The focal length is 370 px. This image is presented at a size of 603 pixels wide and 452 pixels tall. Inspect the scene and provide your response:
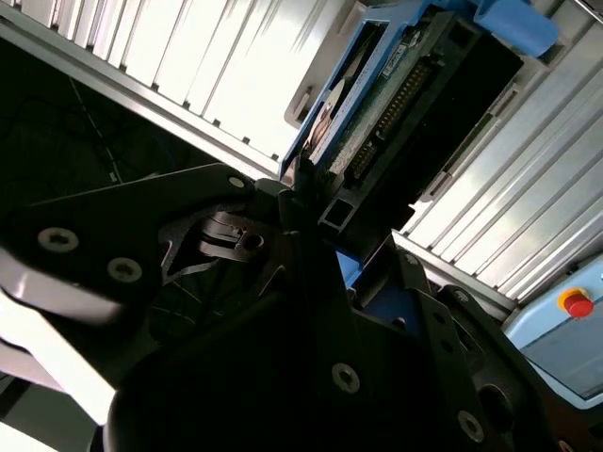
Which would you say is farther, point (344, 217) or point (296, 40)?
point (296, 40)

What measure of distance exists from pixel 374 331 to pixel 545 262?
0.511m

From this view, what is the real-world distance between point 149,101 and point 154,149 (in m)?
0.968

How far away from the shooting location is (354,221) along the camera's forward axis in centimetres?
11.9

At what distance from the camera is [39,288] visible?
0.209ft

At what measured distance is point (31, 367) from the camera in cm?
7.8

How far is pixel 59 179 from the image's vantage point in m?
1.404

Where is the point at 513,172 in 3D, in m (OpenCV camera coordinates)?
(0.254, -0.061, 0.441)

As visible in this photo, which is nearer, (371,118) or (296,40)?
(371,118)

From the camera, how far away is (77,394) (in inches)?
2.66

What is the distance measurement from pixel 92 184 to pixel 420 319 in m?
1.557

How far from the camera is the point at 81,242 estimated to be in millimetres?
70

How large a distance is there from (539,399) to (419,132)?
0.075 metres

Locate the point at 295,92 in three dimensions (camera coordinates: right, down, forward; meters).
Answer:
(-0.005, -0.145, 0.410)

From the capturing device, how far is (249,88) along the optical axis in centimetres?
41.7

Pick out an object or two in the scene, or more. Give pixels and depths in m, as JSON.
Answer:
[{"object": "red stop button", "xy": [577, 302], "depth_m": 0.459}, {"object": "disk", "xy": [395, 93], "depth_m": 0.105}, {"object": "ribbed metal table", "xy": [235, 56], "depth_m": 0.402}]

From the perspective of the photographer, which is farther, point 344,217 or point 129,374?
point 344,217

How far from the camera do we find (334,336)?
76 millimetres
